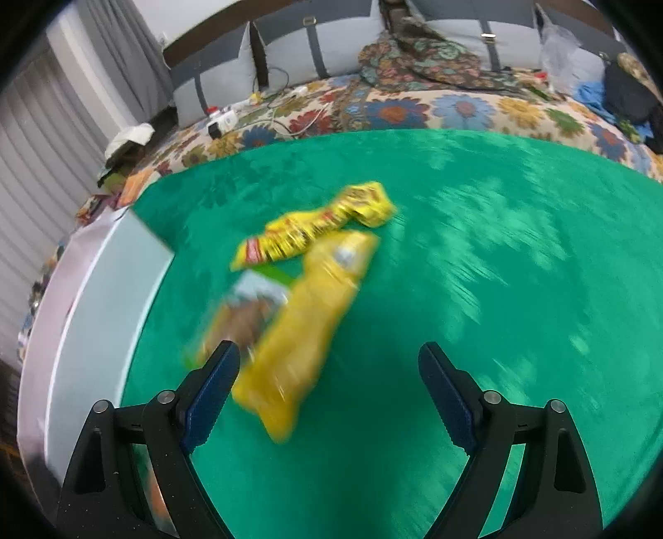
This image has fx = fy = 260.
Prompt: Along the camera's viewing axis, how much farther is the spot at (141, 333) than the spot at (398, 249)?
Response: 1.7 inches

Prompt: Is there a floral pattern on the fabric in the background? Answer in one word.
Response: Yes

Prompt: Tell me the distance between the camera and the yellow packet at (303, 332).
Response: 7.0 inches

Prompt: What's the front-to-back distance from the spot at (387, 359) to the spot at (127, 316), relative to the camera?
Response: 2.8 inches

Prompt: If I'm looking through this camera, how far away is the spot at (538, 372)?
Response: 4.9 inches

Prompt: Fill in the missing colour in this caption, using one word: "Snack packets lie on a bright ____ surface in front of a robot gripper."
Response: Green

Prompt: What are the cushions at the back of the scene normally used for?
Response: They are normally used to support someone's head or back while resting.

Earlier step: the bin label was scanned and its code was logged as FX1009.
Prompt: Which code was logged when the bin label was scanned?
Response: The code logged from the bin label was FX1009.

